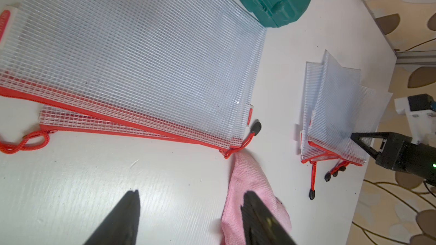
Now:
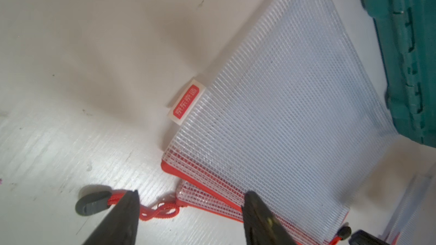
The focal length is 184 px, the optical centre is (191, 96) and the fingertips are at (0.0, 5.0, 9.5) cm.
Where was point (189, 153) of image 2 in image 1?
[28, 75]
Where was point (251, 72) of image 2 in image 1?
out of view
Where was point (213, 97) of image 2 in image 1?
[32, 17]
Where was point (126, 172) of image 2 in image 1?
out of view
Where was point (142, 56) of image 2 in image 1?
out of view
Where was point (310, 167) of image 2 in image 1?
[186, 72]
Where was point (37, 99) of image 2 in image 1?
out of view
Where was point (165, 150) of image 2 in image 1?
out of view
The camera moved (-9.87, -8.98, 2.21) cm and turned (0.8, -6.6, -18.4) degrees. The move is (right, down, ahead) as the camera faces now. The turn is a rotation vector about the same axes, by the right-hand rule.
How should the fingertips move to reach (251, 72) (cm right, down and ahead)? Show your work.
In image 1: out of view, so can't triangulate
Depth ~ 14.0 cm
Right of the camera = (x - centre x) * depth / focal length = (251 - 191) * 14.0 / 184 = 4.6 cm
Down from the camera = (y - centre y) * depth / focal length = (72 - 96) * 14.0 / 184 = -1.8 cm
From the fingertips = (right, down, depth) - fingertips = (4.6, -1.8, 14.0) - (0.0, 5.0, 9.5) = (4.6, -6.8, 4.5) cm
If I closed now, would that point be between the fingertips? no
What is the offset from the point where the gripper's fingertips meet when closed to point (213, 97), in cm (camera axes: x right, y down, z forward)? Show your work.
In image 1: (32, 17)
Lens distortion: small
With the camera's turn undone = (32, 17) rotated by (-0.8, 6.6, 18.4) degrees = (95, -13)
Disparity in x = 95 - 213 = -118 px
Pixels from centre = 95 - 191 = -96 px
Depth = (focal length * move right - pixels from centre * move ahead) / disparity = (184 * (-9.87) - (-96) * 2.21) / (-118) = (-1816.08 - (-212.16)) / (-118) = -1603.92 / (-118) = 13.6 cm
Right of the camera = (x - centre x) * depth / focal length = (213 - 191) * 13.6 / 184 = 1.6 cm
Down from the camera = (y - centre y) * depth / focal length = (97 - 96) * 13.6 / 184 = 0.1 cm
From the fingertips = (right, down, depth) - fingertips = (1.6, 0.1, 13.6) - (0.0, 5.0, 9.5) = (1.6, -4.9, 4.1) cm
If I closed now, would that point be between the fingertips? no
